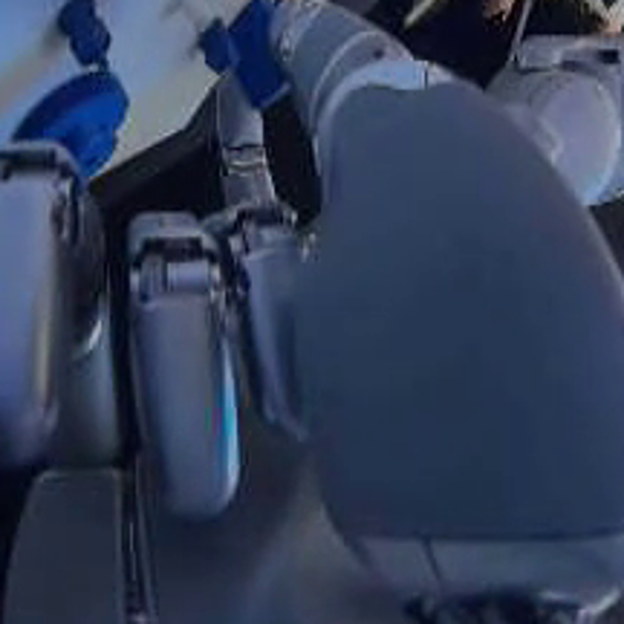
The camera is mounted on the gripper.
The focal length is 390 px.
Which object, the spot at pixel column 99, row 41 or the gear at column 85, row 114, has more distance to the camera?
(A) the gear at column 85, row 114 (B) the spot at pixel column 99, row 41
A

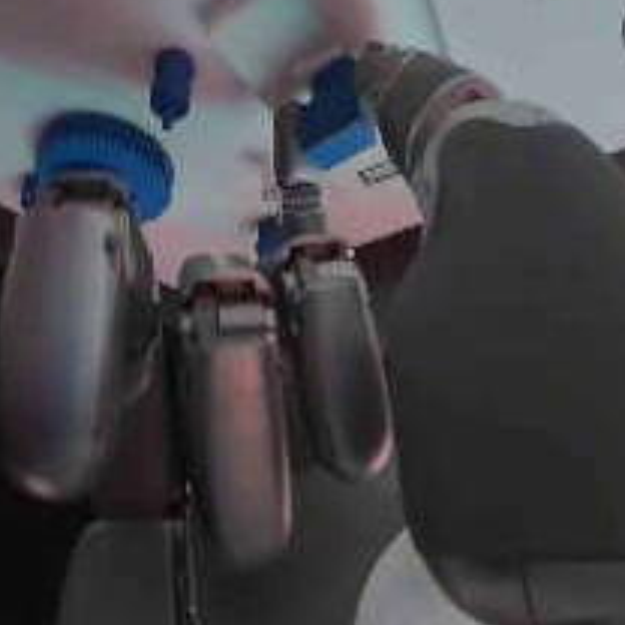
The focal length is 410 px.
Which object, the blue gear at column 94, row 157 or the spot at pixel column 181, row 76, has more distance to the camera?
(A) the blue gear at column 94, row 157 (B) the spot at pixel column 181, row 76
A

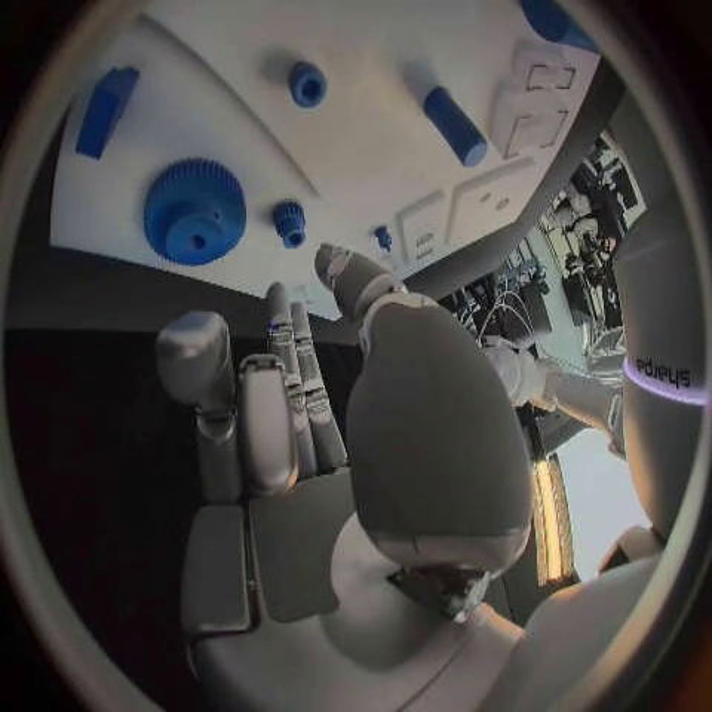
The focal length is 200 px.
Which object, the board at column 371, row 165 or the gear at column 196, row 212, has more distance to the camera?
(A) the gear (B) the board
B

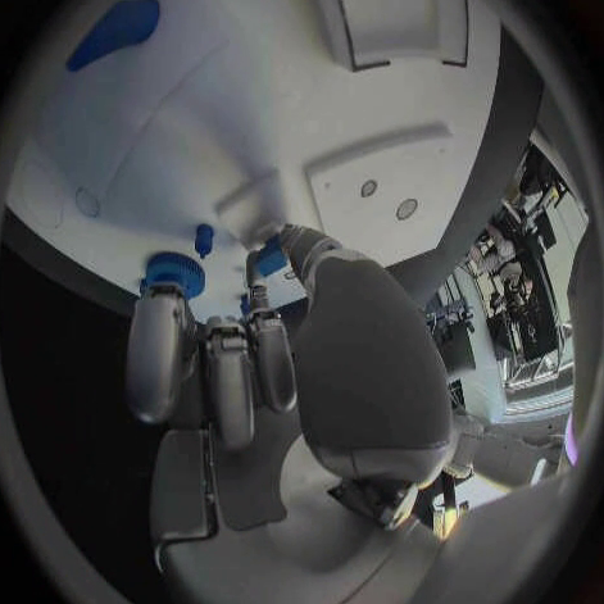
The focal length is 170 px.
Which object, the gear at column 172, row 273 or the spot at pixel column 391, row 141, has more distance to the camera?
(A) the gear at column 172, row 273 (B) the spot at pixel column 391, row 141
A

